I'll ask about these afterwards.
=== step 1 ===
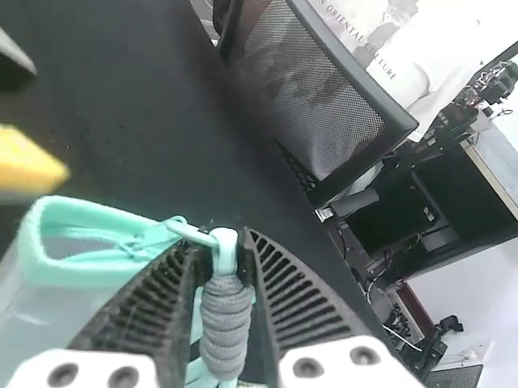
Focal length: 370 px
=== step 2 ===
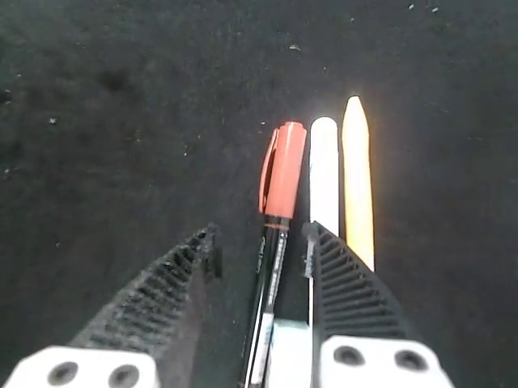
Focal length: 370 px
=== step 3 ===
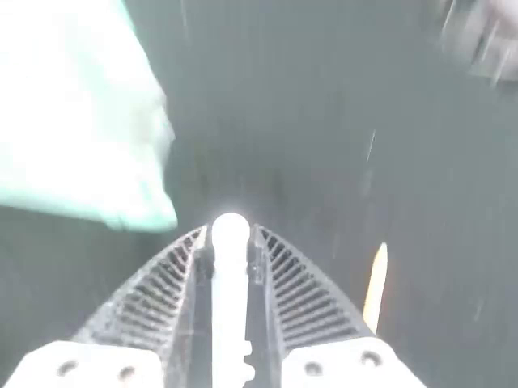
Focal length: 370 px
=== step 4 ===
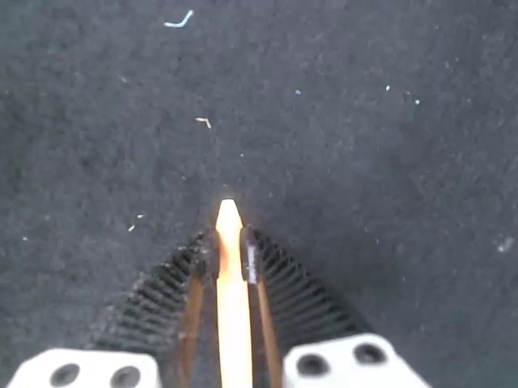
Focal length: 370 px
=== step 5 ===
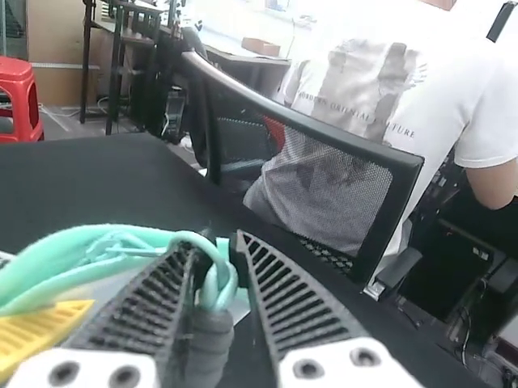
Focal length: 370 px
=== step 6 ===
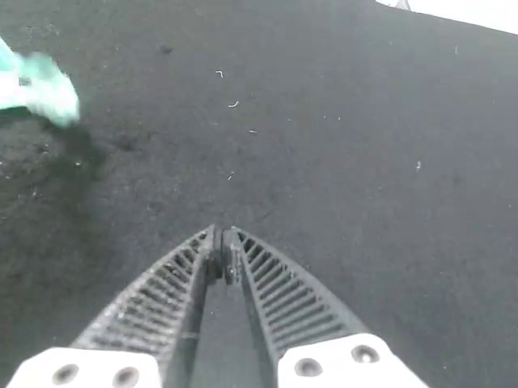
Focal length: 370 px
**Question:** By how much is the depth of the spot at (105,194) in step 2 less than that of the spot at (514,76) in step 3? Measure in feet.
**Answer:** 0.6

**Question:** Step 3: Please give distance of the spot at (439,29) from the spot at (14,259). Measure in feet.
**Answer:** 1.3

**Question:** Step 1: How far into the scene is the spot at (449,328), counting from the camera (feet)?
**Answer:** 4.6

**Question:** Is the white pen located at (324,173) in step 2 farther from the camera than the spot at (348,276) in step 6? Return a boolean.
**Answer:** false

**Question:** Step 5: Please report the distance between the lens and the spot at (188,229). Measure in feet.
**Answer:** 1.7

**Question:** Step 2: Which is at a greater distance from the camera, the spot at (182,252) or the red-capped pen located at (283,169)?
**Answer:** red-capped pen located at (283,169)

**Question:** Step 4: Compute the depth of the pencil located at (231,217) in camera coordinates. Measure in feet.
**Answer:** 0.4

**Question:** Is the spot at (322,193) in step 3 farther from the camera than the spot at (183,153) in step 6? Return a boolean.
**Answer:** true

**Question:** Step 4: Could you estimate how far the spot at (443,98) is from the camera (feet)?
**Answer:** 0.4

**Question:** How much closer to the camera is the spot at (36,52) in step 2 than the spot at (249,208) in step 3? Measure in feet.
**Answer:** 0.4

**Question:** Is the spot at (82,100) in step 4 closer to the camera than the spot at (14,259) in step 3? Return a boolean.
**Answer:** true

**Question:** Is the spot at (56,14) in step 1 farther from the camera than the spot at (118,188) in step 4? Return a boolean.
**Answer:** true

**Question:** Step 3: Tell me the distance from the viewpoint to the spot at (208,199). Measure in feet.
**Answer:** 0.9

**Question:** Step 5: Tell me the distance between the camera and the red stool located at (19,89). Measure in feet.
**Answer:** 5.3

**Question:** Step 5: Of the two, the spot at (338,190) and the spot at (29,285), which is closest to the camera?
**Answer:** spot at (29,285)

